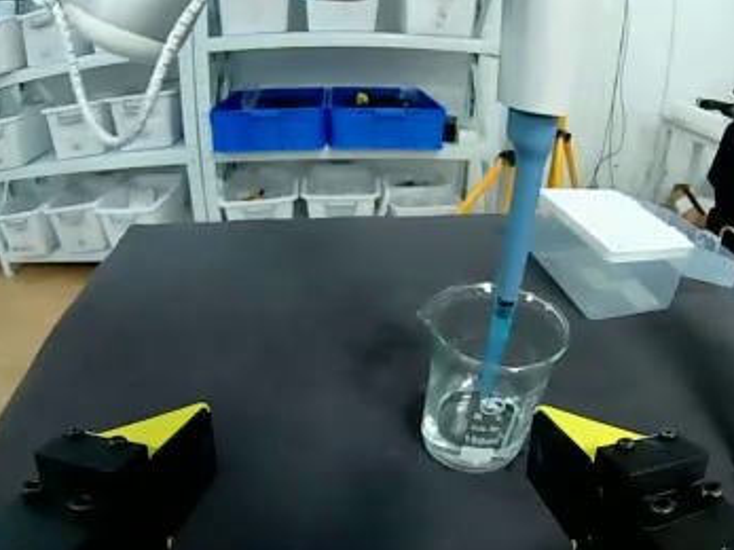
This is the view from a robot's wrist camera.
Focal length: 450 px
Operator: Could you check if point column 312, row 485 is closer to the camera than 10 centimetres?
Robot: No.
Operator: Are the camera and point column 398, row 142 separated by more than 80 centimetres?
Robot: Yes.
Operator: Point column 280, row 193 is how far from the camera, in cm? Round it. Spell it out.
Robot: One hundred eighty-four centimetres.
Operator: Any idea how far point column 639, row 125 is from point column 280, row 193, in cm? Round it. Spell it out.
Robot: Two hundred two centimetres.
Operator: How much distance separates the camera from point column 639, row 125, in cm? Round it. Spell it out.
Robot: Two hundred twelve centimetres.
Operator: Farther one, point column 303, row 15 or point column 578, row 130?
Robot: Point column 578, row 130.
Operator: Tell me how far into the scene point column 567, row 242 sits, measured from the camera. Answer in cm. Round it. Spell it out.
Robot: Thirty-five centimetres.
